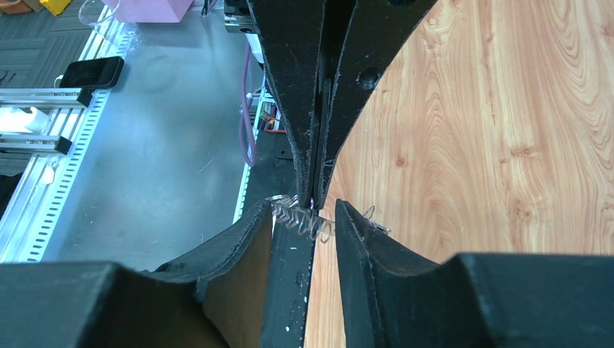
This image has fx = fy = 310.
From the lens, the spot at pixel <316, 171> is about 5.5in away.
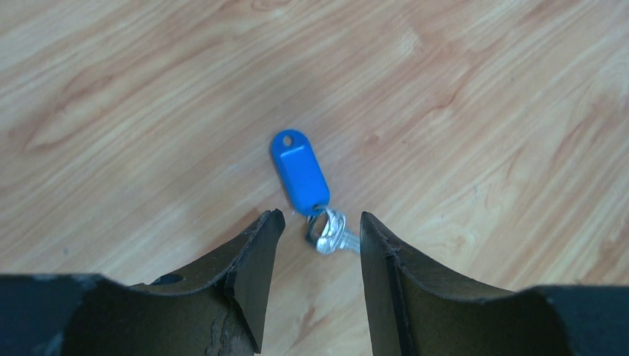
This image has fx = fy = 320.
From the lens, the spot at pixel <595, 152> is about 9.8in away.
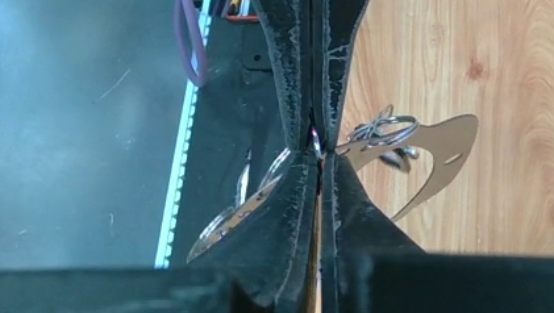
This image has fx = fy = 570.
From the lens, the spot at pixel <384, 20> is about 18.8in away.
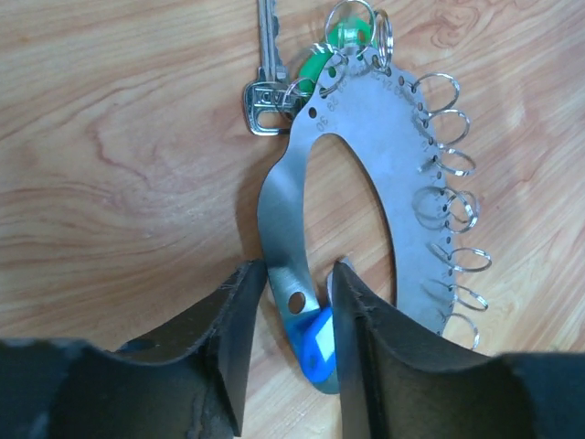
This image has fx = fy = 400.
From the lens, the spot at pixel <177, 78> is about 5.2in away.
